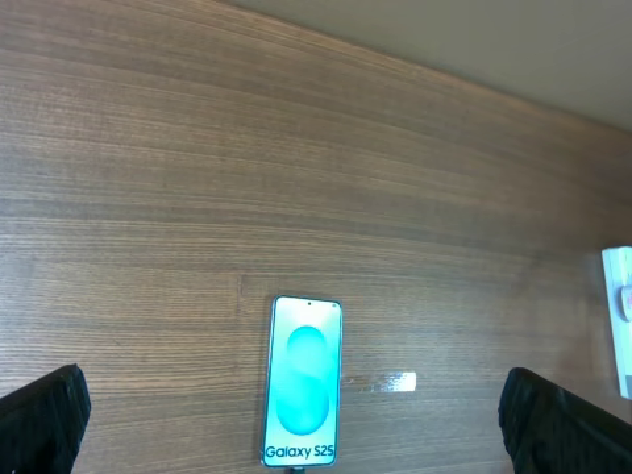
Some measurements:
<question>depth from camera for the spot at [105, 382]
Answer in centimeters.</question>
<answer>32.2</answer>
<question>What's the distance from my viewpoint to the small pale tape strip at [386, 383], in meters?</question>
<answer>0.426</answer>
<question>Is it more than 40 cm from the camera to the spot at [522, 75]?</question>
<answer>yes</answer>
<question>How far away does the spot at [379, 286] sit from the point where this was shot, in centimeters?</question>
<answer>44.6</answer>
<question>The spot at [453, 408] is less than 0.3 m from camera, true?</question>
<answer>no</answer>
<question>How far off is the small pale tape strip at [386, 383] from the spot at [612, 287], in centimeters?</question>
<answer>39.0</answer>
